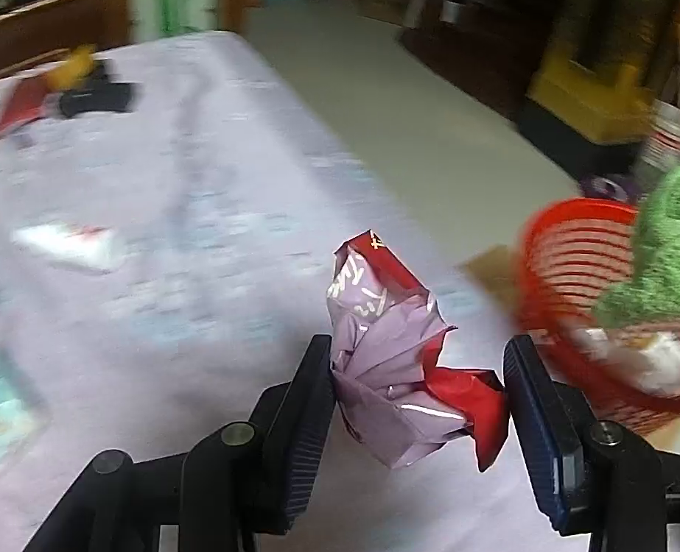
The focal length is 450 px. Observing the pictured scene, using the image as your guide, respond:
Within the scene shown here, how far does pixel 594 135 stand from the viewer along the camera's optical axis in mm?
1637

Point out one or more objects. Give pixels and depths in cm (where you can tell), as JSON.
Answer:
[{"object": "red basket", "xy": [574, 256], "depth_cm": 35.9}, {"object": "table", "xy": [188, 152], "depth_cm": 40.4}, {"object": "crumpled wrapper", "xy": [396, 366], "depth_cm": 10.5}, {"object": "red booklet", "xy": [20, 107]}]

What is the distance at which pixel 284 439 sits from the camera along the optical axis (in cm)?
8.4

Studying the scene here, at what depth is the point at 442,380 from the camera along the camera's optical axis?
103 mm

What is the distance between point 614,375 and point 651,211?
0.104 metres

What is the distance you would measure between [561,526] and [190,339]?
0.785 ft

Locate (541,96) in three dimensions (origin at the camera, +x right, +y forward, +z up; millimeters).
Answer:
(909, 1818, 828)

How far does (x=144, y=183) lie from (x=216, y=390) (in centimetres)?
21.6

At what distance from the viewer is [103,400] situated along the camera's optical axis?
23.4 centimetres

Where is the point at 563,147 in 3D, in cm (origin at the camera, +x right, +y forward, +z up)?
(99.8, 180.1, 57.4)

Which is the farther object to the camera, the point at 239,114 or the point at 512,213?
the point at 512,213

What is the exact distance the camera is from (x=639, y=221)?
172mm

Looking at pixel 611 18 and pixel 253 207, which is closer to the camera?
pixel 253 207

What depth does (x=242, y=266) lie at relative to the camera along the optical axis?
310mm

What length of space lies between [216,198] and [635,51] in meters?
1.789

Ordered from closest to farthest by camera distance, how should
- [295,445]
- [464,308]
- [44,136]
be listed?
[295,445] → [464,308] → [44,136]

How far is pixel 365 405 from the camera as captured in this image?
107 mm

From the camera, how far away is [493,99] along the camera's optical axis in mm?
2212
